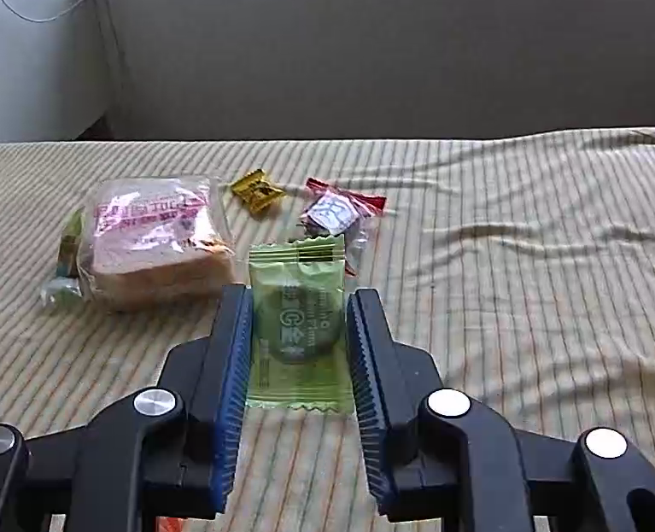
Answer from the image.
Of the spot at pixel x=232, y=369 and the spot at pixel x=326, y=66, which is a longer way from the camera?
the spot at pixel x=326, y=66
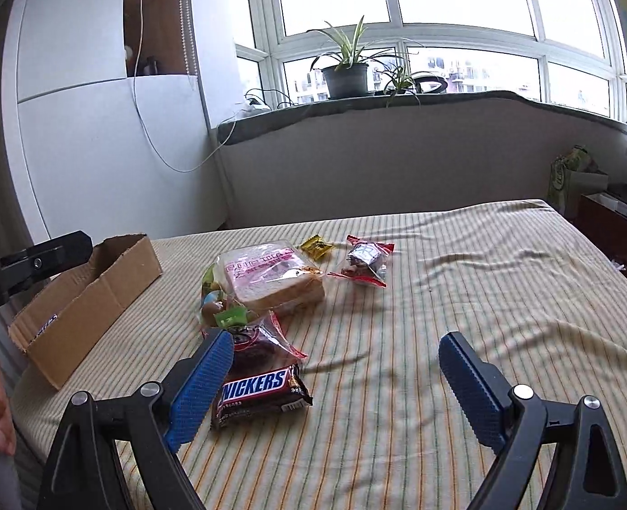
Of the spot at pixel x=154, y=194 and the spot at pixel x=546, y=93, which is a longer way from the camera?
the spot at pixel x=546, y=93
